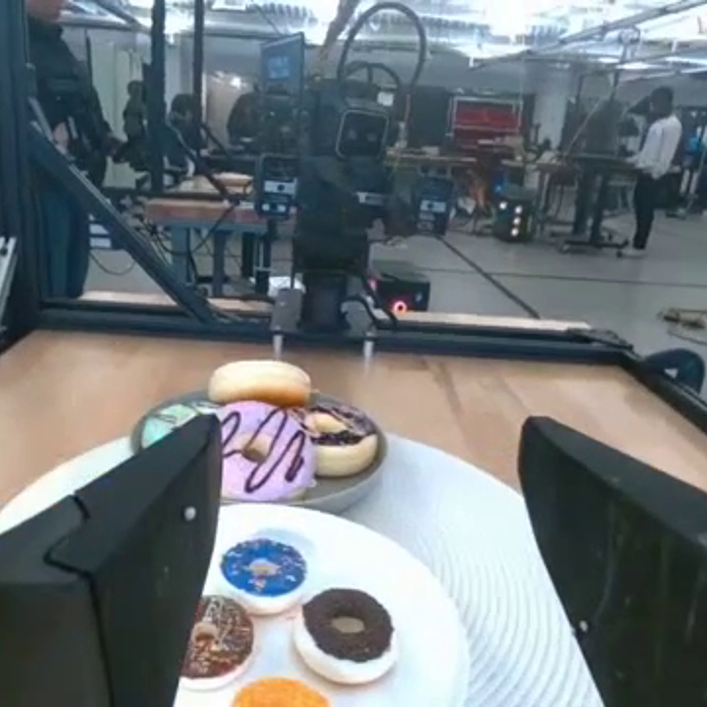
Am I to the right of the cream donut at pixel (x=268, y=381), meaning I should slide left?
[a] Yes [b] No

a

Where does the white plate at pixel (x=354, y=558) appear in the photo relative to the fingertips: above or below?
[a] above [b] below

b

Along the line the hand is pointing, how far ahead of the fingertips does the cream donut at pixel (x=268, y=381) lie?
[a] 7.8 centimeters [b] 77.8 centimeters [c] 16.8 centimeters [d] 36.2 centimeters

d

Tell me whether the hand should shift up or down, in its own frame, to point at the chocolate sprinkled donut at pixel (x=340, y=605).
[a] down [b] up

a

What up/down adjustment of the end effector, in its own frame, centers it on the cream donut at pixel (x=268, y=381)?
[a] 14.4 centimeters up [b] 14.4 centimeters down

b

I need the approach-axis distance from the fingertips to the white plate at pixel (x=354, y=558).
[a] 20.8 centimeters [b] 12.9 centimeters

a

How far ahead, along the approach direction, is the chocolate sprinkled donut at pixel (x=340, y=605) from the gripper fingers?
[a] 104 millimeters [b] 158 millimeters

b

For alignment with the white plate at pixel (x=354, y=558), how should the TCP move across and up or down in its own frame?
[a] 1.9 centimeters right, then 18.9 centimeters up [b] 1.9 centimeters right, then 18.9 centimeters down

b

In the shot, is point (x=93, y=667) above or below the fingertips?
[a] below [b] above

a

